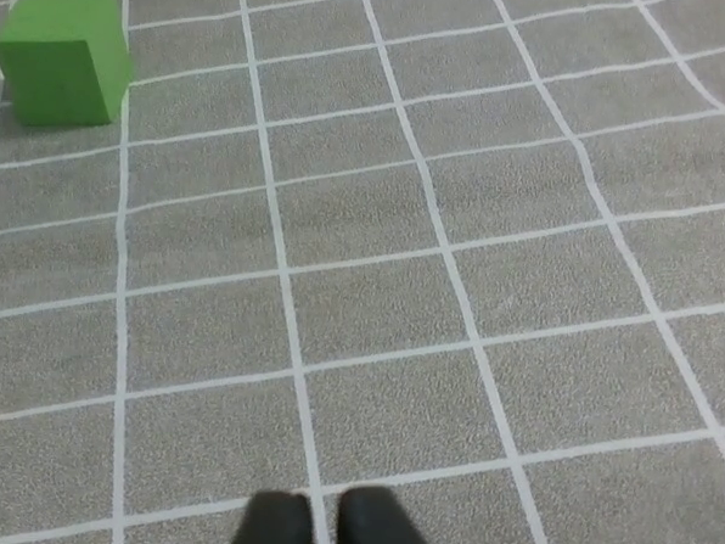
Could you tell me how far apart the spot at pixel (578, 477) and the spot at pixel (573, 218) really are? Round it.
About 10 centimeters.
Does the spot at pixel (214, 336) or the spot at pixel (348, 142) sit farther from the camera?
The spot at pixel (348, 142).
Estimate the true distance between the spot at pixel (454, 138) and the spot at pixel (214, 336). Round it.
About 11 centimeters.
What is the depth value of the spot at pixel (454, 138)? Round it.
About 37 centimeters.
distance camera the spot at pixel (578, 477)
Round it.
About 27 centimeters.
